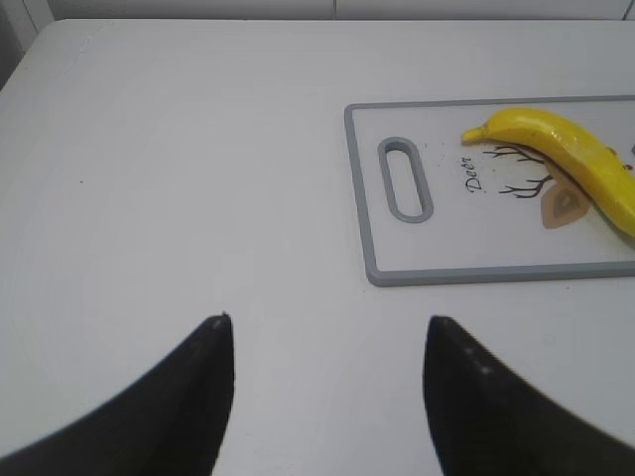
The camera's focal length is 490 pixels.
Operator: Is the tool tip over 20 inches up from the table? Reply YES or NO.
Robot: NO
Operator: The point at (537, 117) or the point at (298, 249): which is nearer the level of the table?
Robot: It's the point at (298, 249).
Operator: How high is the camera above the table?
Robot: It's 13.3 inches up.
